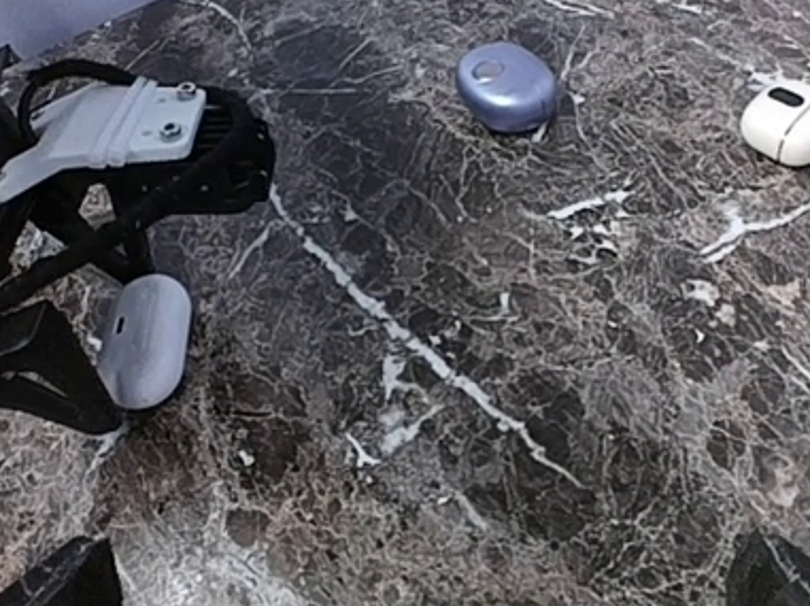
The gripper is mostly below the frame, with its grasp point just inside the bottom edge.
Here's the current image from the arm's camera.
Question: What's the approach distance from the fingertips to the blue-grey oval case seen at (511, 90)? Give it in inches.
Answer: around 11.6 in

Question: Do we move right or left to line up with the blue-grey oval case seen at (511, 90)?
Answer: right

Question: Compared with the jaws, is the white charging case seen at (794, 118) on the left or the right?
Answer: right

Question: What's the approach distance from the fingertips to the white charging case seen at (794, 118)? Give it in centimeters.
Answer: around 24.2 cm

